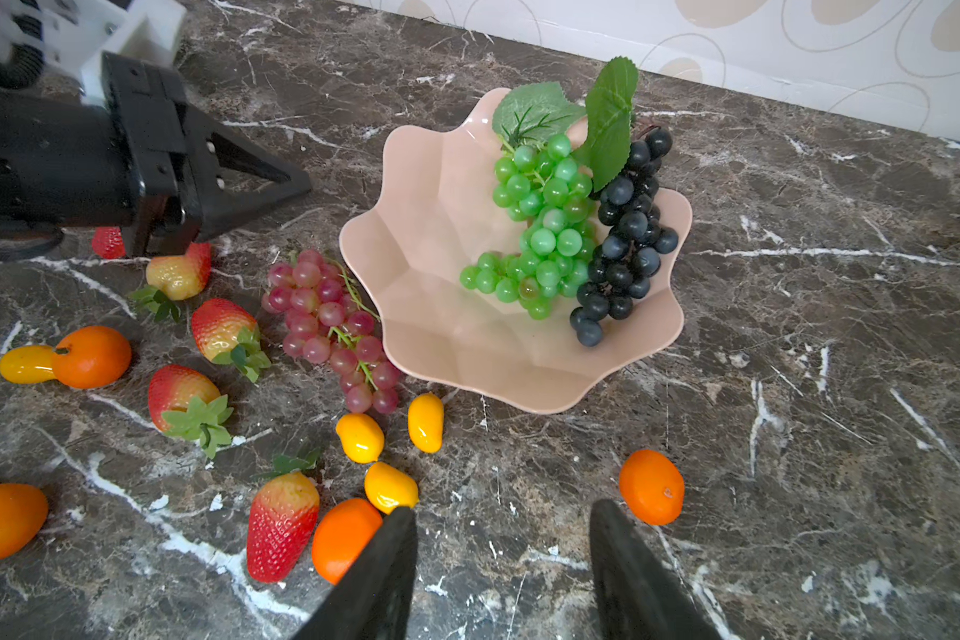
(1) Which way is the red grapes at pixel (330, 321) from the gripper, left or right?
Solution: Left.
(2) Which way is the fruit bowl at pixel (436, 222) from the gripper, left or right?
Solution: Left.
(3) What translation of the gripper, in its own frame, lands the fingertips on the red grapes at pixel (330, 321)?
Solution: 126 mm to the left, 36 mm down and 177 mm forward.
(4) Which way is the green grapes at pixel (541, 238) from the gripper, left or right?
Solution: Right.
